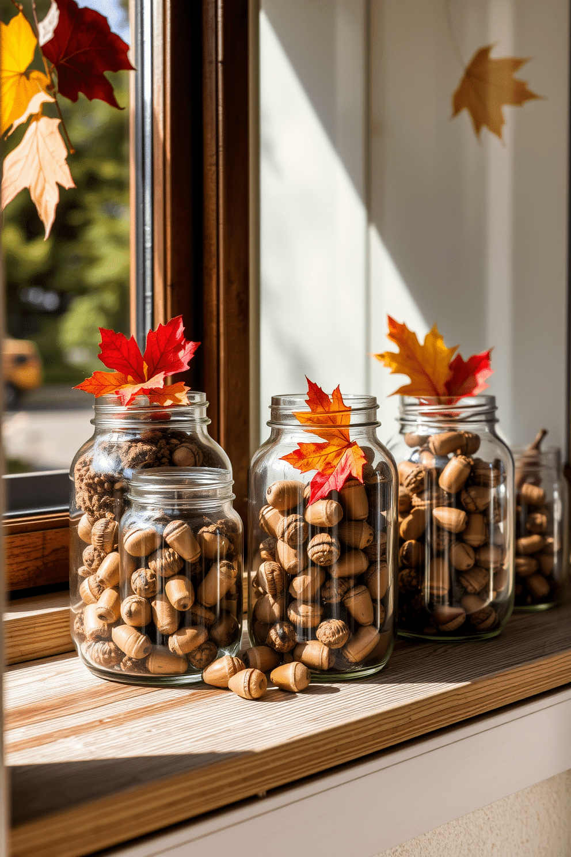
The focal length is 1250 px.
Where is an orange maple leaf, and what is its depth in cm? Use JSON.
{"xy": [334, 446], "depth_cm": 71.7}
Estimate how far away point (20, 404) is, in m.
0.82
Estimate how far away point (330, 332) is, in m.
0.94
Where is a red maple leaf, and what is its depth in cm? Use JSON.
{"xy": [143, 366], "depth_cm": 74.4}
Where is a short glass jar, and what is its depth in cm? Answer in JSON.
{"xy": [323, 552], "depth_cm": 70.1}
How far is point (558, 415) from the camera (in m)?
1.00
